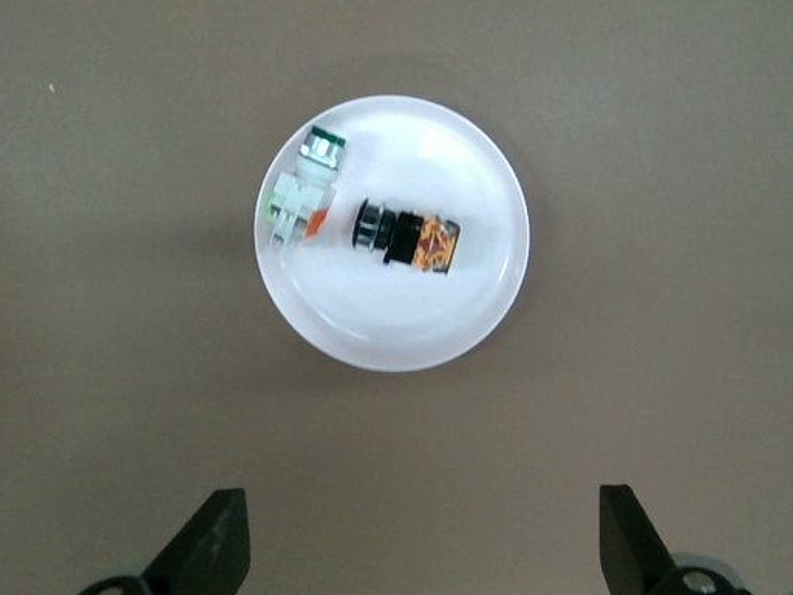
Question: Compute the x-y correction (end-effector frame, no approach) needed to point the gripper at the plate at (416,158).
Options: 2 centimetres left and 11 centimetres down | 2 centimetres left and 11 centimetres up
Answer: 2 centimetres left and 11 centimetres up

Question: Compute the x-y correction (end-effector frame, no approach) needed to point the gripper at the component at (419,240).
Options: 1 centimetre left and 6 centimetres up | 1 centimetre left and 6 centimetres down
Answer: 1 centimetre left and 6 centimetres up

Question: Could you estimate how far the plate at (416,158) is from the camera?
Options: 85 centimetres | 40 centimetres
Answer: 40 centimetres

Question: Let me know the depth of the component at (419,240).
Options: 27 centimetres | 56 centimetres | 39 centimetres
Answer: 39 centimetres

